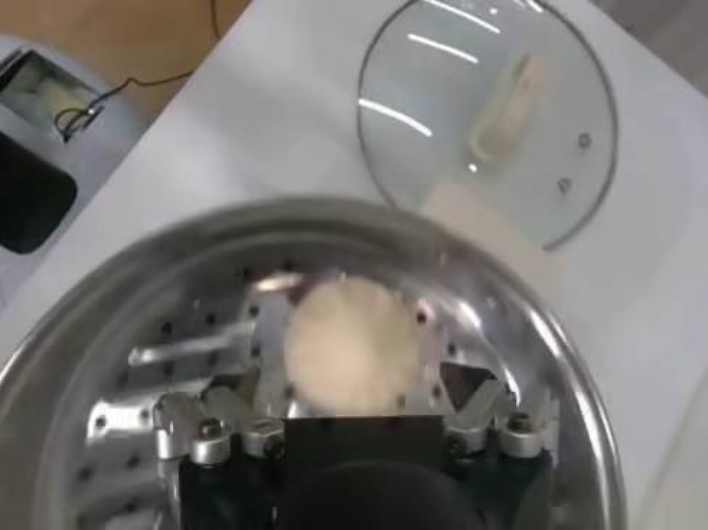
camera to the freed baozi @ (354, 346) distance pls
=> 24.5 cm
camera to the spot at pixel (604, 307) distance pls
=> 47.9 cm
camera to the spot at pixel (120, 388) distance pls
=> 25.4 cm
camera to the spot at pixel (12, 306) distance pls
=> 39.0 cm
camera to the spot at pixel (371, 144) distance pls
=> 46.0 cm
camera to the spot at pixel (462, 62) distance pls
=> 49.3 cm
